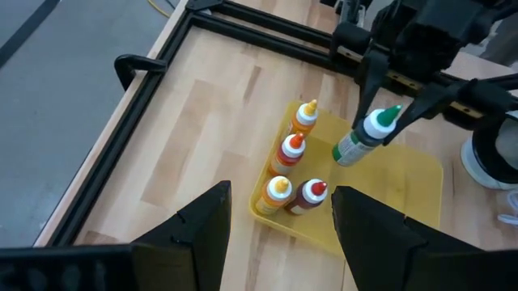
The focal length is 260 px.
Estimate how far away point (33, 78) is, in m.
1.310
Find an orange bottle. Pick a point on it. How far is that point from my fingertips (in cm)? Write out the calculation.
Where the fingertips would meet: at (285, 193), depth ≈ 11.0 cm
Orange bottle: at (303, 121), depth ≈ 35.5 cm
Ahead = object depth − fingertip depth = 35.5 − 11.0 = 24.5 cm
Right of the fingertips ≈ 4.6 cm
Down from the fingertips ≈ -5.5 cm
Distance = √(ahead² + right² + down²) = √(24.5² + 4.6² + (-5.5)²) = 25.5 cm
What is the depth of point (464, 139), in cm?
50.2
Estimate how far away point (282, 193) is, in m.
0.301
